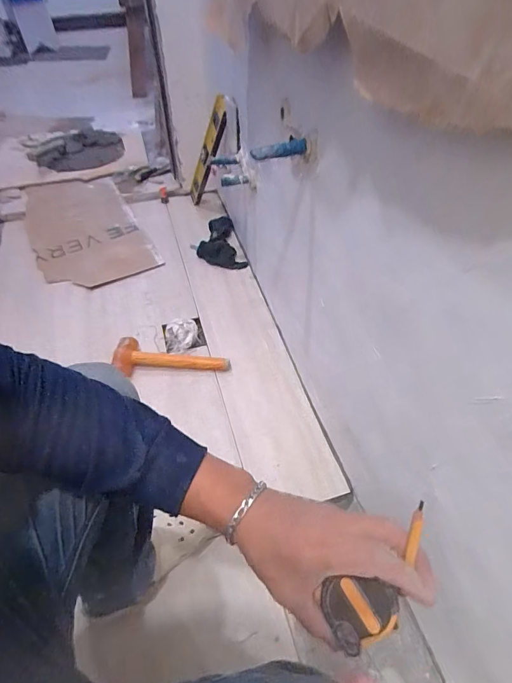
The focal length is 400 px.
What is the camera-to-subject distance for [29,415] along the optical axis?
32.9 centimetres

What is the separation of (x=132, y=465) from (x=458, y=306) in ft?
1.12

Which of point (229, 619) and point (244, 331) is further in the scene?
point (244, 331)

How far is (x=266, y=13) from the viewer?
0.64m

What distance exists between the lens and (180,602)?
69.8 cm

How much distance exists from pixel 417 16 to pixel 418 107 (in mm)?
64

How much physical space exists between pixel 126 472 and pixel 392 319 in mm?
383

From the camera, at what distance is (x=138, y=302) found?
46.83 inches

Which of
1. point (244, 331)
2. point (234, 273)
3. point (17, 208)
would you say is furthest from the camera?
point (17, 208)

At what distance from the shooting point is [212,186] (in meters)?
1.50

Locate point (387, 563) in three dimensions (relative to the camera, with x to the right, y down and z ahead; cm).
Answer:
(9.0, 15.1, 27.2)

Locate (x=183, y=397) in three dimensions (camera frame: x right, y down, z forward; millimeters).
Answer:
(-174, 136, 965)

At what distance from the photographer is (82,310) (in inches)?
45.26

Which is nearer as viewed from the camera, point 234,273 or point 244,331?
point 244,331

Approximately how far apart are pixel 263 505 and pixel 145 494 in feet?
0.32

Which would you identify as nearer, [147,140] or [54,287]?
[54,287]

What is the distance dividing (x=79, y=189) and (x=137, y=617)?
1482mm

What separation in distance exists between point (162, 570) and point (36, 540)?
0.35 m

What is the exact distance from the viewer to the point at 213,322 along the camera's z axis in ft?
3.77

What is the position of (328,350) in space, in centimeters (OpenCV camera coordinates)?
(14.5, 1.8, 79.4)

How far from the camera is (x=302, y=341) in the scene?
3.108ft

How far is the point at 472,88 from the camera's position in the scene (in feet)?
0.92

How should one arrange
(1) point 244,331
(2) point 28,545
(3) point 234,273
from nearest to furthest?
(2) point 28,545 < (1) point 244,331 < (3) point 234,273
